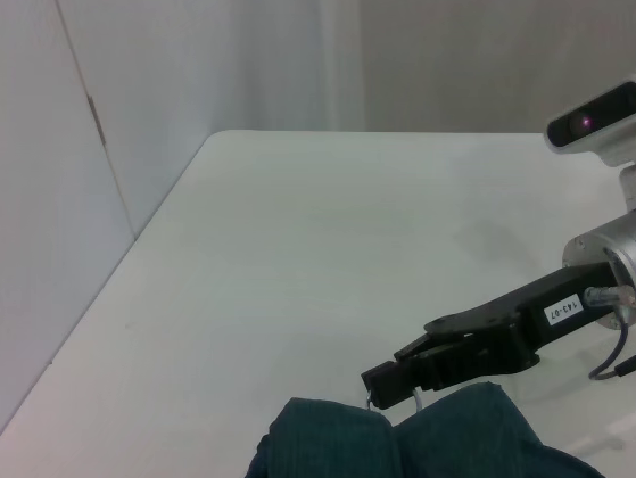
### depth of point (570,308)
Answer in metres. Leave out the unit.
0.394

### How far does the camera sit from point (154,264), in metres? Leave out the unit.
0.611

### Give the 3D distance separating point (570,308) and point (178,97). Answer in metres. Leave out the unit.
0.457

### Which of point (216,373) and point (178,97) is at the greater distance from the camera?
point (178,97)

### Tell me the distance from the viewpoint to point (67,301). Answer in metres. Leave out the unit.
0.543

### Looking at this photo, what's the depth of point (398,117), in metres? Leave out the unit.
1.420

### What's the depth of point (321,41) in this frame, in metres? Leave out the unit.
1.206

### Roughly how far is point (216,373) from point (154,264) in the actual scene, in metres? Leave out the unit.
0.146

